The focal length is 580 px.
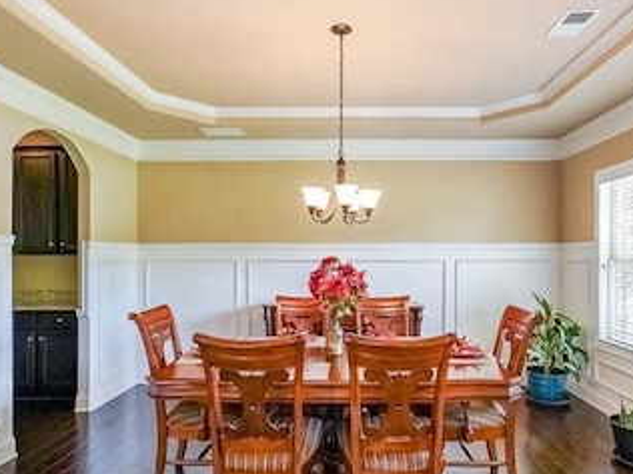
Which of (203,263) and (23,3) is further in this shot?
(203,263)

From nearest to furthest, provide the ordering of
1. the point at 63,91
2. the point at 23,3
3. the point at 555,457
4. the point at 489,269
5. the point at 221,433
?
1. the point at 221,433
2. the point at 23,3
3. the point at 555,457
4. the point at 63,91
5. the point at 489,269

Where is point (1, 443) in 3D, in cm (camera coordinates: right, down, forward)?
(-204, 135, 384)

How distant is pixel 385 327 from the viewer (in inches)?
165

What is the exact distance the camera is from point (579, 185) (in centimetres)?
541

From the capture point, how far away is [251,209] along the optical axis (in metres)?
6.09

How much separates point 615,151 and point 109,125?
14.4 ft

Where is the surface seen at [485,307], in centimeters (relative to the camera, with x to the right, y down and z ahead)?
(176, 73, 584)

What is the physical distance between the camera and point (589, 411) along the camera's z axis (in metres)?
4.75

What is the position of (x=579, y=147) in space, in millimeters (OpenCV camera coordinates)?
(2501, -842, 5380)

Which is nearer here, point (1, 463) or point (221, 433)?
point (221, 433)

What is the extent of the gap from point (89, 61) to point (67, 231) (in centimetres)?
215

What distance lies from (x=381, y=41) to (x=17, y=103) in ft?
8.12

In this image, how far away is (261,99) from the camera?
16.2 feet

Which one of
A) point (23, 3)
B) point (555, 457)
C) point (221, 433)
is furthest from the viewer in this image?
point (555, 457)

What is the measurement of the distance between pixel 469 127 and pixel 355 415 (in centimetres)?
365

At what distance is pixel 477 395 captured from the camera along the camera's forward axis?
8.55 ft

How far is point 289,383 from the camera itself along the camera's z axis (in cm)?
254

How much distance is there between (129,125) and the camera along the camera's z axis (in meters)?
5.41

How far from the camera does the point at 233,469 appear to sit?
2517 mm

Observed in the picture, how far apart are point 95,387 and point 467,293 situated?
144 inches

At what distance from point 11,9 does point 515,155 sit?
457cm

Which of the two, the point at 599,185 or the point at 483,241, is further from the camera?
the point at 483,241
